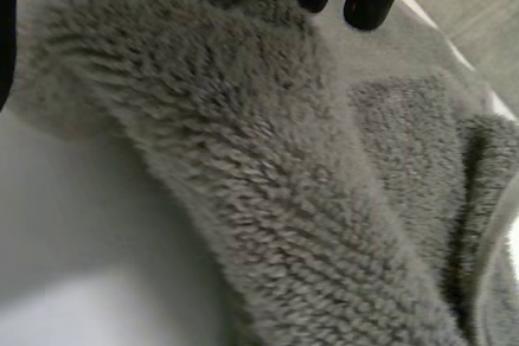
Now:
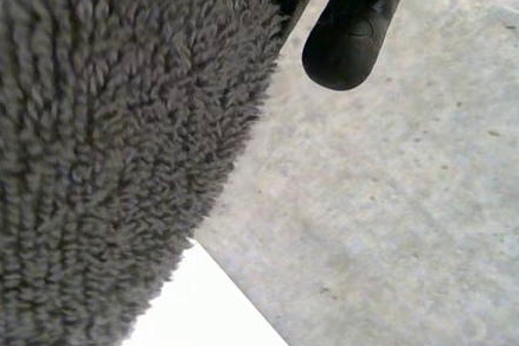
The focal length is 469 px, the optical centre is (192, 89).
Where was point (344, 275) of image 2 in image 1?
out of view
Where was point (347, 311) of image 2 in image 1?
out of view
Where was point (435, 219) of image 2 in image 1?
out of view
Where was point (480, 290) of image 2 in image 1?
out of view
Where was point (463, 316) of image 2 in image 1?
out of view
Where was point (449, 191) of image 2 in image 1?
out of view
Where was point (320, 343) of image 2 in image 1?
out of view
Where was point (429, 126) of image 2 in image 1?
out of view
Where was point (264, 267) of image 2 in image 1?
out of view
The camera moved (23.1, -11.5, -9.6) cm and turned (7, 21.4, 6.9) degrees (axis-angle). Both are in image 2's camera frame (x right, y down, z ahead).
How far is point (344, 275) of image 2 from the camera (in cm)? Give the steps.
Match in image 1: out of view, so can't triangulate
Estimated depth ≈ 71.1 cm
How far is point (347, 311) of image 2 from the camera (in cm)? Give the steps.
Match in image 1: out of view, so can't triangulate
Estimated depth ≈ 71.0 cm
